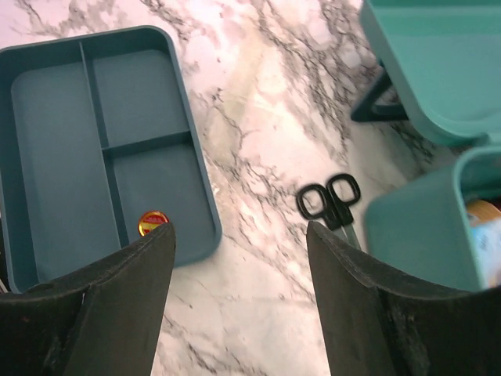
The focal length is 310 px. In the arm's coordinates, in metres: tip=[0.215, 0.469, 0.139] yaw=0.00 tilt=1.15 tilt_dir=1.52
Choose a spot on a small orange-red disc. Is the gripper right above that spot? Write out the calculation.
Small orange-red disc: at (152, 219)
Going straight down, the gripper lands at: (230, 250)
Offset right in the image ~ -0.067 m
Offset up in the image ~ 0.025 m
Image right, in the arm's axes = (cos(yaw), sin(yaw)) = (cos(0.00), sin(0.00)) = (1.000, 0.000)
Image up, in the arm's axes = (-sin(yaw), cos(yaw)) = (0.000, 1.000)
Move = offset right * image right + offset up * image up = -0.067 * (1.000, 0.000) + 0.025 * (0.000, 1.000) = (-0.067, 0.025) m
Target = tip + move = (0.215, 0.469) + (-0.067, 0.025) = (0.148, 0.494) m
Length of the move = sqrt((-0.067)**2 + 0.025**2) = 0.072 m
Lined up (within 0.02 m)? 0.072 >= 0.02, so no
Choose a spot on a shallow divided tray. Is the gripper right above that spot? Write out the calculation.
Shallow divided tray: at (99, 145)
Going straight down, the gripper lands at: (230, 250)
Offset right in the image ~ -0.116 m
Offset up in the image ~ 0.090 m
Image right, in the arm's axes = (cos(yaw), sin(yaw)) = (cos(0.00), sin(0.00)) = (1.000, 0.000)
Image up, in the arm's axes = (-sin(yaw), cos(yaw)) = (0.000, 1.000)
Move = offset right * image right + offset up * image up = -0.116 * (1.000, 0.000) + 0.090 * (0.000, 1.000) = (-0.116, 0.090) m
Target = tip + move = (0.215, 0.469) + (-0.116, 0.090) = (0.099, 0.559) m
Length of the move = sqrt((-0.116)**2 + 0.090**2) = 0.147 m
Lined up (within 0.02 m)? 0.147 >= 0.02, so no
